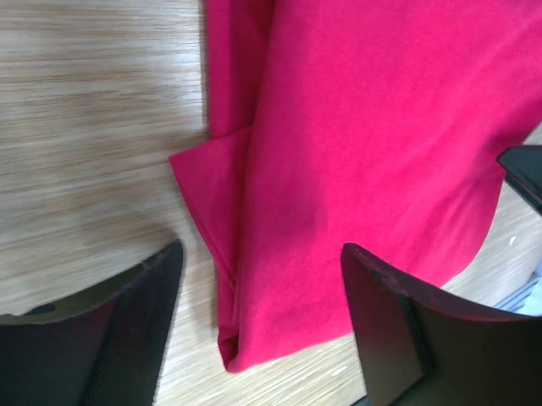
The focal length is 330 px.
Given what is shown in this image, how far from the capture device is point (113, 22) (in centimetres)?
9.9

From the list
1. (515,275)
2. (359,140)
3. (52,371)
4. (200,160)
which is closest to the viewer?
(52,371)

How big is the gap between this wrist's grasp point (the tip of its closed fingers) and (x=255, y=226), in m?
0.010

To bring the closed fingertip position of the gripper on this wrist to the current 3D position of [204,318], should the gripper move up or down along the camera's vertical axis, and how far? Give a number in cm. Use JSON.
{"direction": "down", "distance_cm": 4.5}

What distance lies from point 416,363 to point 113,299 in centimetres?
7.4

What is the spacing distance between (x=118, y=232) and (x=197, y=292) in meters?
0.057

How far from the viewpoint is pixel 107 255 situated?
0.440 ft

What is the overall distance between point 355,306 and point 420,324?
53 millimetres

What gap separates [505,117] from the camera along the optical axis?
0.686 feet

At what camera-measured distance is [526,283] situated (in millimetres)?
590

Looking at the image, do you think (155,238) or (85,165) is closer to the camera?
(85,165)

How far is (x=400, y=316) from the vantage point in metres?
0.085

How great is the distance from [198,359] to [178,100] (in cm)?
15.3

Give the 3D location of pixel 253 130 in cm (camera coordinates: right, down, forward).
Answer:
(-0.7, -3.0, 13.4)

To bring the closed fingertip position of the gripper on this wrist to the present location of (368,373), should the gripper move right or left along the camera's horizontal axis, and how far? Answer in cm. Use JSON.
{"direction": "right", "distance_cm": 3.6}

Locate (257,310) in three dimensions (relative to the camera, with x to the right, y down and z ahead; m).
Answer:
(-0.007, 0.053, 0.165)

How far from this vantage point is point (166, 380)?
191mm

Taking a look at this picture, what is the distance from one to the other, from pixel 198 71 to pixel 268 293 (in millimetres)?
106

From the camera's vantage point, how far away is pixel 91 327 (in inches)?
2.76

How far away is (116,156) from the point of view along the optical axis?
0.386 feet

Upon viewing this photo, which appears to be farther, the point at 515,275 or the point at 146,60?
the point at 515,275

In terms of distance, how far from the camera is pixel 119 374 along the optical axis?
8.4 centimetres

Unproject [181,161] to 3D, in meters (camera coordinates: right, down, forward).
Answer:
(-0.035, -0.017, 0.130)

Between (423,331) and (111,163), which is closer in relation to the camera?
(423,331)

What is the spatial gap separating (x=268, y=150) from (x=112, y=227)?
6.9 cm

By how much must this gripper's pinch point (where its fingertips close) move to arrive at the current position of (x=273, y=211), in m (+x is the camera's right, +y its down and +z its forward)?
(0.004, -0.015, 0.001)

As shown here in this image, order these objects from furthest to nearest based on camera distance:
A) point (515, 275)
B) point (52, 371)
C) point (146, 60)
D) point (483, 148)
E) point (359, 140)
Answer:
1. point (515, 275)
2. point (483, 148)
3. point (359, 140)
4. point (146, 60)
5. point (52, 371)
